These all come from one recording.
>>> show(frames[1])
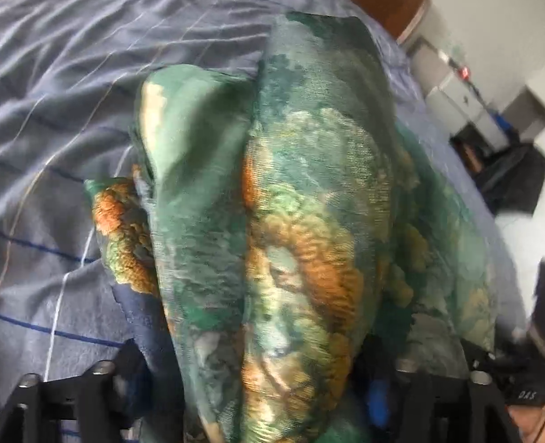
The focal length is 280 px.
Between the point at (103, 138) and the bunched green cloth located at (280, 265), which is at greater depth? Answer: The point at (103, 138).
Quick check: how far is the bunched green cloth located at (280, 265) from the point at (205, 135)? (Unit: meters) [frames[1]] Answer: 0.045 meters.
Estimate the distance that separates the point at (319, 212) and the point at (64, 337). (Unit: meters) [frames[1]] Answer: 0.128 meters.
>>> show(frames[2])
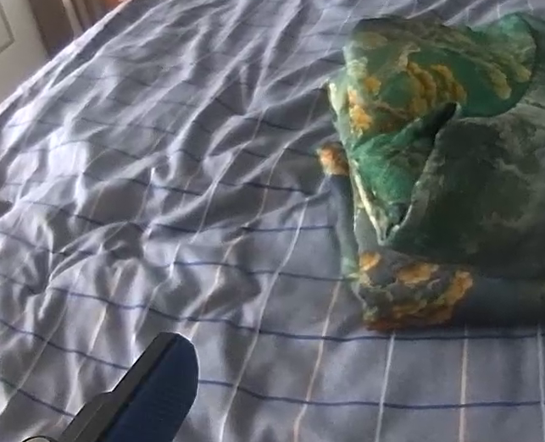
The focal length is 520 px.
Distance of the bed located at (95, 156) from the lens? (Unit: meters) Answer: 0.578 meters.
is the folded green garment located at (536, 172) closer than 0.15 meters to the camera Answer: No.
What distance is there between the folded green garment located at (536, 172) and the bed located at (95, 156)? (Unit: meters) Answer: 0.475 meters.
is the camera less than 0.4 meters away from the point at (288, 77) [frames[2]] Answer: No.
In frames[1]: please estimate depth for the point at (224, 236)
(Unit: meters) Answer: 0.073 meters.
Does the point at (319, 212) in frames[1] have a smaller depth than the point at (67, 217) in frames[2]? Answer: Yes.
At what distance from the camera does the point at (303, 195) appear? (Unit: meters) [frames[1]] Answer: 0.062 meters.
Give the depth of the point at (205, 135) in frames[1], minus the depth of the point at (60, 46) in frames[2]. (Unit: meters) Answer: -1.978 meters.
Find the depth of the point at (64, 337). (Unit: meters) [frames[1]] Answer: 0.097 meters.
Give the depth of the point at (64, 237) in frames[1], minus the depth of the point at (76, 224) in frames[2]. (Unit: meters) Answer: -0.394 meters.
